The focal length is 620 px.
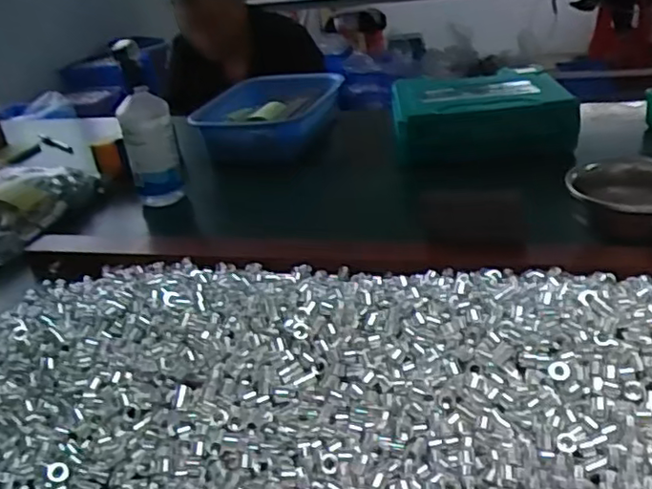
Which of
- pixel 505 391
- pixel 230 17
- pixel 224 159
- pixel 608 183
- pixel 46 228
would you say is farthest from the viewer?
pixel 230 17

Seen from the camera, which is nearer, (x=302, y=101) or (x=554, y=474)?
(x=554, y=474)

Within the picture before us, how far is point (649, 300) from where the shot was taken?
443 mm

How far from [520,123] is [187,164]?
0.487 m

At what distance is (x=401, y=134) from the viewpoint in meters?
0.863

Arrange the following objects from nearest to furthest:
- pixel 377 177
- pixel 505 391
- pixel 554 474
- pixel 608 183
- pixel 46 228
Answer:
pixel 554 474 → pixel 505 391 → pixel 608 183 → pixel 46 228 → pixel 377 177

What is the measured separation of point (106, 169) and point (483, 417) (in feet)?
2.396

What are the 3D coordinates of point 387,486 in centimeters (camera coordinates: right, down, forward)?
(3.8, 15.1, 38.6)

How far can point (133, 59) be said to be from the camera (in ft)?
2.551

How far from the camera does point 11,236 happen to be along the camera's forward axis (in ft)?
2.470

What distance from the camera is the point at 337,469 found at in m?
0.398

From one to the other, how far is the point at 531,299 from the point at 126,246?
701 mm

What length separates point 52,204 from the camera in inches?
31.80

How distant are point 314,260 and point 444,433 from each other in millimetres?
277

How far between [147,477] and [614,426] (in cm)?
30.9

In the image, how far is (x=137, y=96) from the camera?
0.809 metres

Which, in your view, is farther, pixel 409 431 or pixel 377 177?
pixel 377 177

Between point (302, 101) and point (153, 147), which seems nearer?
point (153, 147)

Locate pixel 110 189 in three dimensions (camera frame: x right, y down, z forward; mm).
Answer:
(-335, -85, 961)

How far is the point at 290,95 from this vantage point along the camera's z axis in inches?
43.11

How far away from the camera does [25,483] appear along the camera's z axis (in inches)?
17.09

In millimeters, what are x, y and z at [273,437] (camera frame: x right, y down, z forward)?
(-36, 132, 422)

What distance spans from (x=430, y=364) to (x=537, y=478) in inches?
4.20
